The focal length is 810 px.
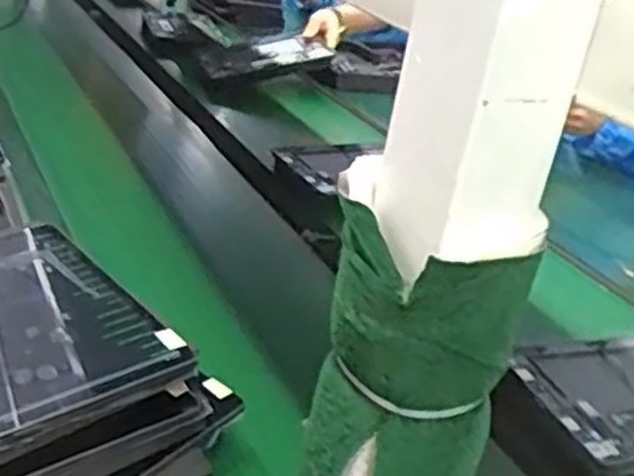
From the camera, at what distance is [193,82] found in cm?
155.1

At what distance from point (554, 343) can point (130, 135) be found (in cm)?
91.4

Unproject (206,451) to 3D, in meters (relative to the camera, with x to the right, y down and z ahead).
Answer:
(-0.088, 0.168, 0.641)

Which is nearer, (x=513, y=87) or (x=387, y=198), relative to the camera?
(x=513, y=87)

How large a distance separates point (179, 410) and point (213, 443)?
0.057m

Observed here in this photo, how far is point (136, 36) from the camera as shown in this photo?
185.9 cm

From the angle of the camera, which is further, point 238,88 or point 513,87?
point 238,88

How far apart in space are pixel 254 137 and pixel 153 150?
0.637 ft

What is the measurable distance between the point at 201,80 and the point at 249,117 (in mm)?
132

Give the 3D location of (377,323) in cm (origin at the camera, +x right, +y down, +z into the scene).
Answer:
(2.1, 2.9, 28.8)

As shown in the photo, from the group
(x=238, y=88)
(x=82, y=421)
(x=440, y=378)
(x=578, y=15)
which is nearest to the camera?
(x=578, y=15)

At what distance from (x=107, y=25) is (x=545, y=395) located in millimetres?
1309

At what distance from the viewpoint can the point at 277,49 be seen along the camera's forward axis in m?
1.632

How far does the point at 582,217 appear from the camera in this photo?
54.28 inches

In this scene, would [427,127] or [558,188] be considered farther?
[558,188]

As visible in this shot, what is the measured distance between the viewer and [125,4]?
2.015 meters

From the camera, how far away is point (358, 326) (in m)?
0.295

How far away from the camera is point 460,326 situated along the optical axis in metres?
0.277

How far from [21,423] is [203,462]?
15.9 centimetres

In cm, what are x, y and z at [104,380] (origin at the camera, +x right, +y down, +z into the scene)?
(-15.1, 10.2, 57.1)

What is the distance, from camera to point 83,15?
69.75 inches

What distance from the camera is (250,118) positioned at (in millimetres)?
1532

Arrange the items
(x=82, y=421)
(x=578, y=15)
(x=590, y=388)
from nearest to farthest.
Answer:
(x=578, y=15)
(x=82, y=421)
(x=590, y=388)
